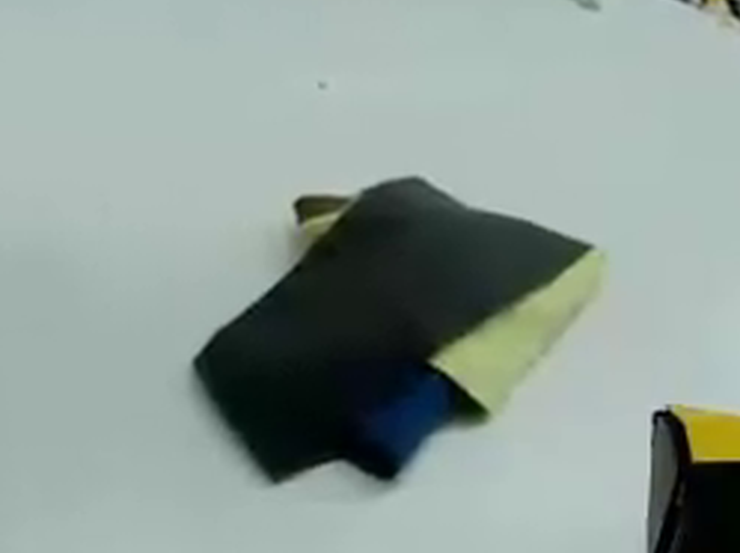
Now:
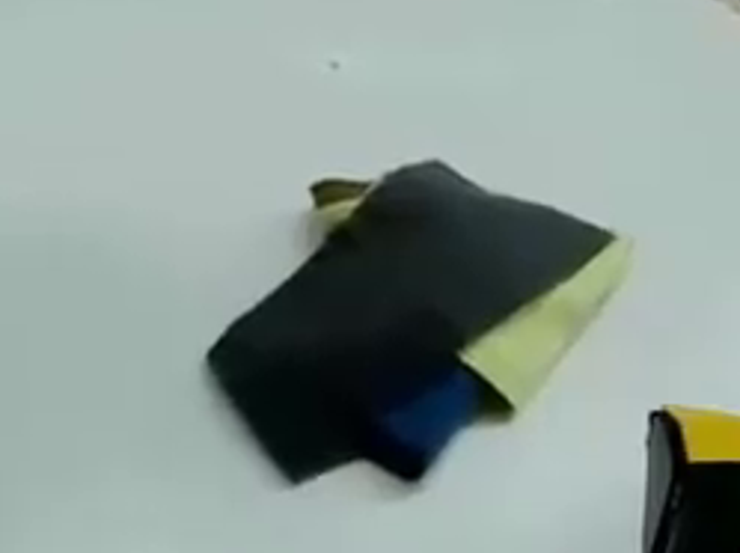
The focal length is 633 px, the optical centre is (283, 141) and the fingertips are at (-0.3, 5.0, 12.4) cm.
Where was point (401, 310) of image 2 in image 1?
[380, 319]
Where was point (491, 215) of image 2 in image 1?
[468, 229]
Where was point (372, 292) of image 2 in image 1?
[352, 302]
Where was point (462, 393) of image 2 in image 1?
[435, 397]
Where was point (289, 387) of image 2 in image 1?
[271, 393]
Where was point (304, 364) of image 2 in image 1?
[286, 370]
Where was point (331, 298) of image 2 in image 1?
[312, 308]
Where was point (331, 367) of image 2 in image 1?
[311, 373]
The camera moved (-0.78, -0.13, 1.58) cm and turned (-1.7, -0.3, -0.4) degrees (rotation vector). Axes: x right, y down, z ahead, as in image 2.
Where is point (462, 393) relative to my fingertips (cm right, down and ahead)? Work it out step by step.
Match in image 1: (435, 397)
Lens distortion: significant, but it mostly cancels in the depth
With the camera's turn undone = (435, 397) rotated by (1.7, 0.3, 0.4) degrees = (435, 377)
Disparity in x = 435 − 462 = -27 px
Pixels from centre = 435 − 283 = 152 px
Depth = (focal length × move right − pixels from centre × move ahead) / disparity = (633 × (-0.78) − 152 × 1.58) / (-27) = (-493.74 − 240.16) / (-27) = -733.9 / (-27) = 27.2 cm
Right of the camera ≈ 8.4 cm
Down from the camera ≈ 11.8 cm
Offset = (right, down, depth) − fingertips = (8.4, 11.8, 27.2) − (-0.3, 5.0, 12.4) = (8.7, 6.8, 14.8) cm
Between the fingers? no
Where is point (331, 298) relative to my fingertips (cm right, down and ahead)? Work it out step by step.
Match in image 1: (312, 308)
Lens distortion: small
With the camera's turn undone = (312, 308) rotated by (1.7, 0.3, 0.4) degrees = (314, 288)
Disparity in x = 314 − 331 = -17 px
Pixels from centre = 314 − 283 = 31 px
Depth = (focal length × move right − pixels from centre × move ahead) / disparity = (633 × (-0.78) − 31 × 1.58) / (-17) = (-493.74 − 48.98) / (-17) = -542.72 / (-17) = 31.9 cm
Right of the camera ≈ 2.5 cm
Down from the camera ≈ 8.1 cm
Offset = (right, down, depth) − fingertips = (2.5, 8.1, 31.9) − (-0.3, 5.0, 12.4) = (2.8, 3.1, 19.5) cm
Between the fingers? no
